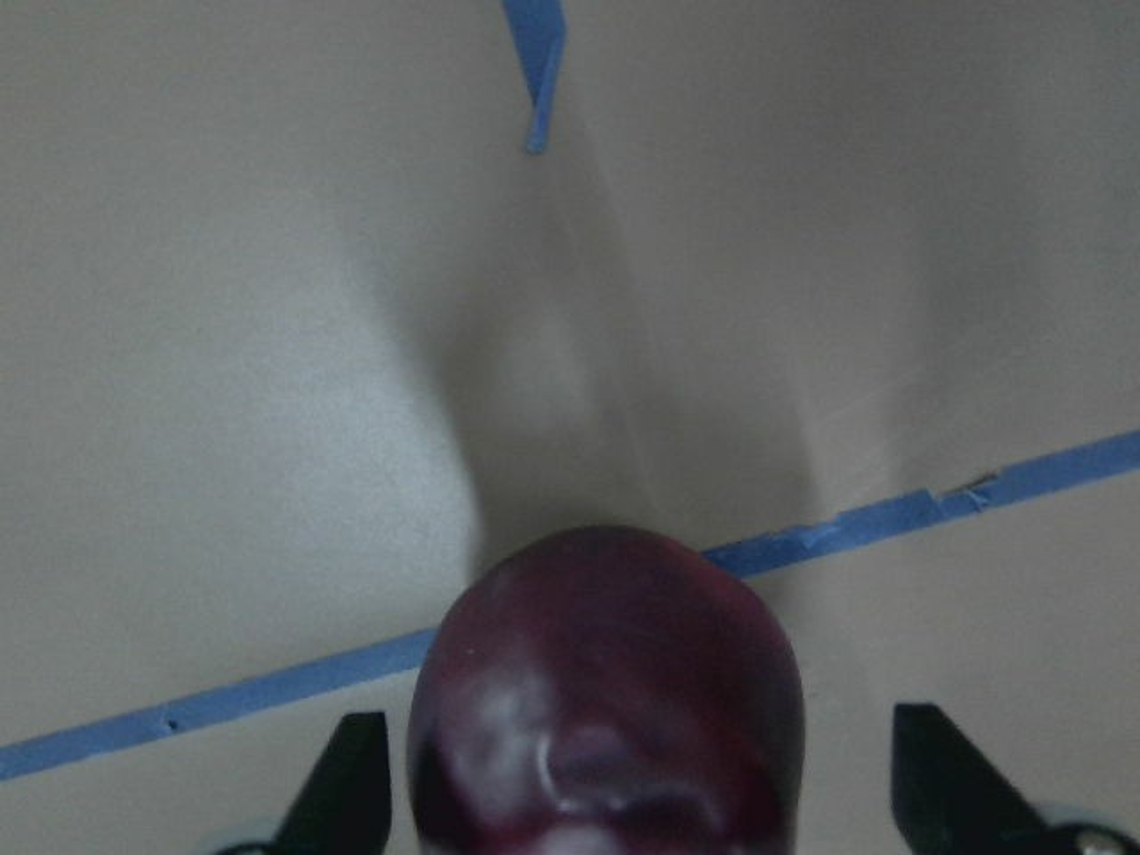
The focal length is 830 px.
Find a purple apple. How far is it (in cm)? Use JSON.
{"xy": [608, 708], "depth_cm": 12.6}
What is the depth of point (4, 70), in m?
0.148
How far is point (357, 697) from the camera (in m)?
0.201
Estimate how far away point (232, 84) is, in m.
0.149
